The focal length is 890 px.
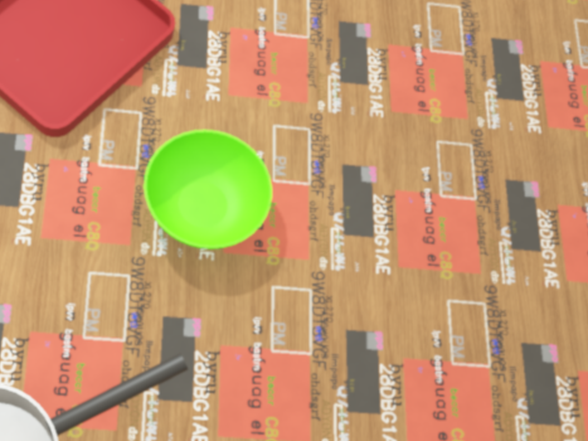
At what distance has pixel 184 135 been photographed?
47.28 inches

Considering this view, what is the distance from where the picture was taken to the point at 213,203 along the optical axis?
123.5 cm

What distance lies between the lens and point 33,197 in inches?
46.58

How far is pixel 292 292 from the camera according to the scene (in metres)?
1.216

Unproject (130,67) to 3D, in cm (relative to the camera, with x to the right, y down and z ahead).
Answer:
(-23.4, -21.9, 126.0)

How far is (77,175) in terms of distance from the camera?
1.209 meters

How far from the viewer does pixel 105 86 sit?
4.068ft

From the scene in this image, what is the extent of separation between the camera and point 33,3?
4.241 ft

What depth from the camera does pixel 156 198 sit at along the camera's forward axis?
1.198m

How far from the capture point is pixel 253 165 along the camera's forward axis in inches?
48.23

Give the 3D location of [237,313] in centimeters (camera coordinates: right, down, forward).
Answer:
(-7.6, 12.3, 118.8)

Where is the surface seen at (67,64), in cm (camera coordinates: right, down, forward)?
(-32.8, -22.6, 126.7)
